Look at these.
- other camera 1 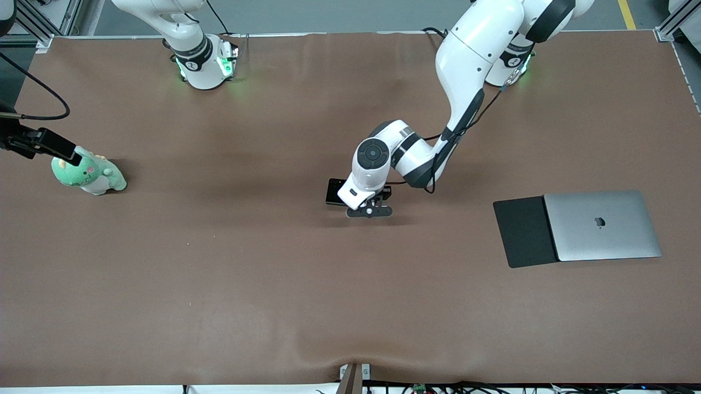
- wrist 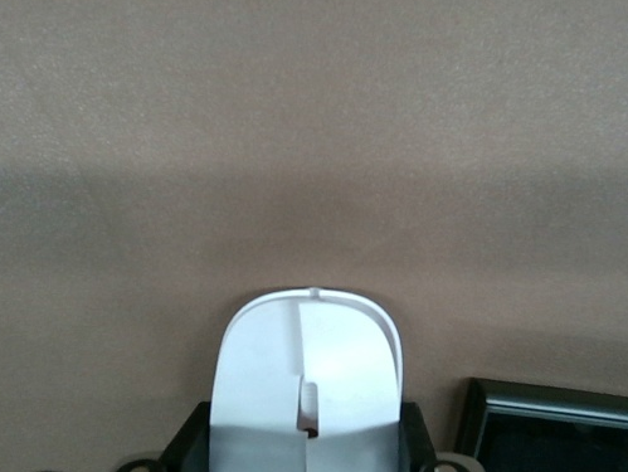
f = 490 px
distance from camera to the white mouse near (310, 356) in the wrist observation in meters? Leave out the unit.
0.131
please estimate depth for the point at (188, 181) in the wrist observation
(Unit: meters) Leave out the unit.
0.144
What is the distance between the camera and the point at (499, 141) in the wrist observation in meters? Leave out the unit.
0.140
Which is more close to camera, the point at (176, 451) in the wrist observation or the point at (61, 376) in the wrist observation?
point at (176, 451) in the wrist observation
